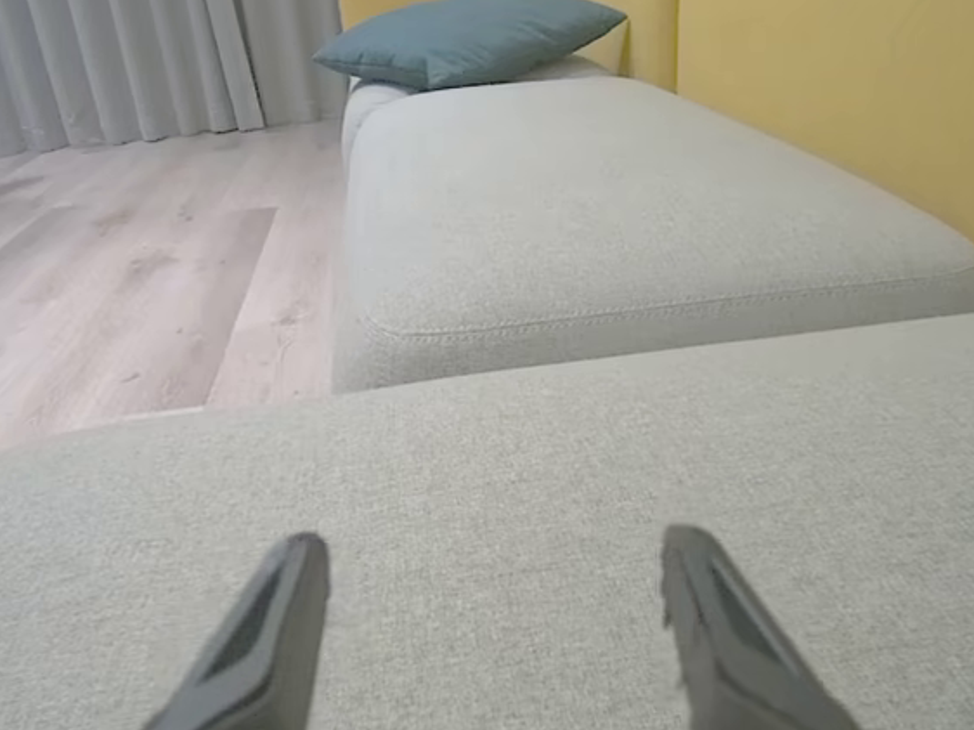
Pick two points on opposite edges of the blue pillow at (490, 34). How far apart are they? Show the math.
Actual size ≈ 64.8 cm
Opposite edges: (316, 60), (625, 15)
Size in the image = √((625 - 316)² + (60 - 15)²) = 312 px
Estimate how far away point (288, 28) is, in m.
3.345
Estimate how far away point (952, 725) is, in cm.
24.3
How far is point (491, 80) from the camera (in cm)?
159.7
